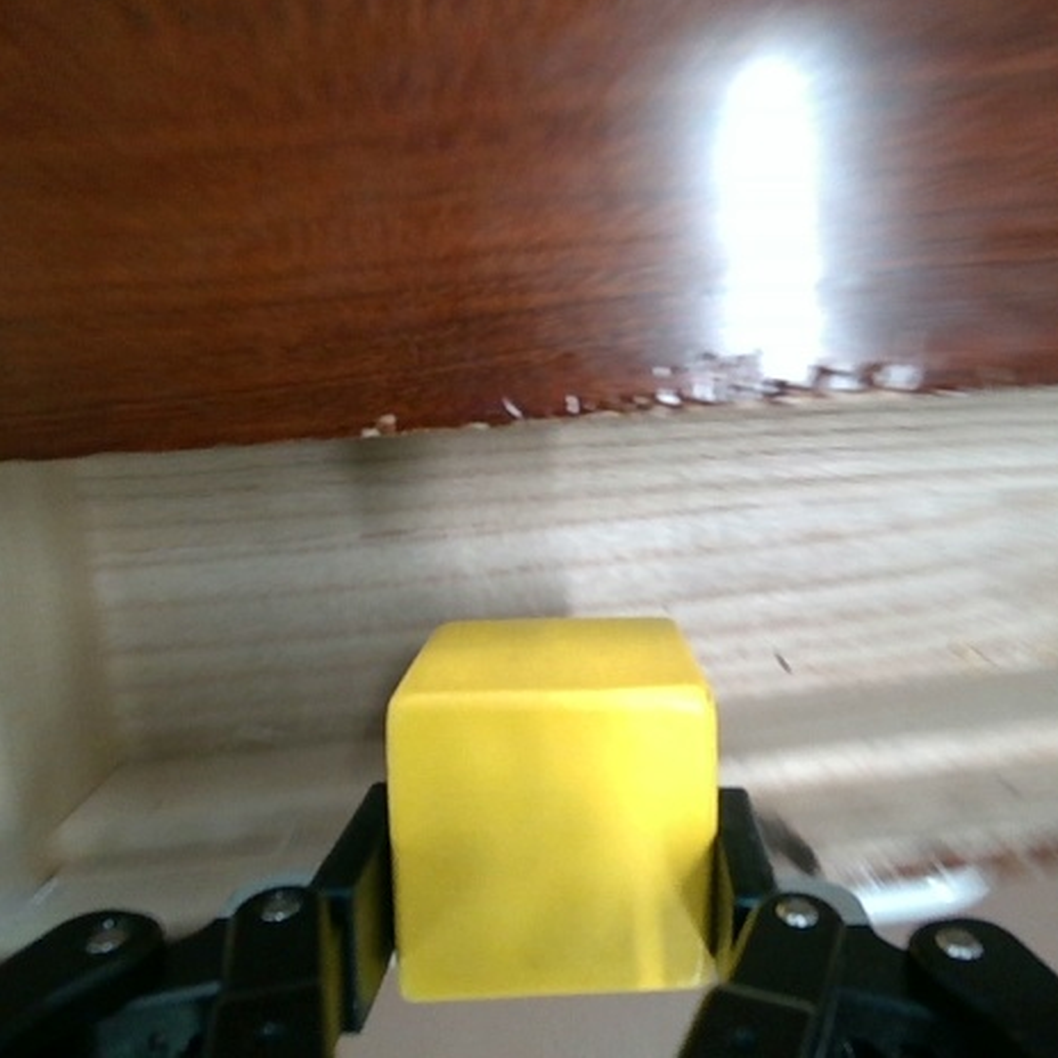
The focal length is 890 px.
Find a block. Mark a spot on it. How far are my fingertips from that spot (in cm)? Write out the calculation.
Where the fingertips would meet: pixel (565, 835), depth ≈ 16.4 cm
Block: pixel (552, 796), depth ≈ 13.5 cm
Ahead = object depth − fingertip depth = 13.5 − 16.4 = -2.9 cm
Right of the fingertips ≈ 0.0 cm
Down from the fingertips ≈ -1.7 cm
Distance = √(ahead² + right² + down²) = √((-2.9)² + 0.0² + (-1.7)²) = 3.4 cm
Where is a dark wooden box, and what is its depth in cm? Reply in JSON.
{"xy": [461, 169], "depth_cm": 14.1}
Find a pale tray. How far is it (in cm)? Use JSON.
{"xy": [575, 557], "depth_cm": 24.3}
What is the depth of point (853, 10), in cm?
14.4
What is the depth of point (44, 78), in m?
0.134
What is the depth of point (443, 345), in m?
0.145
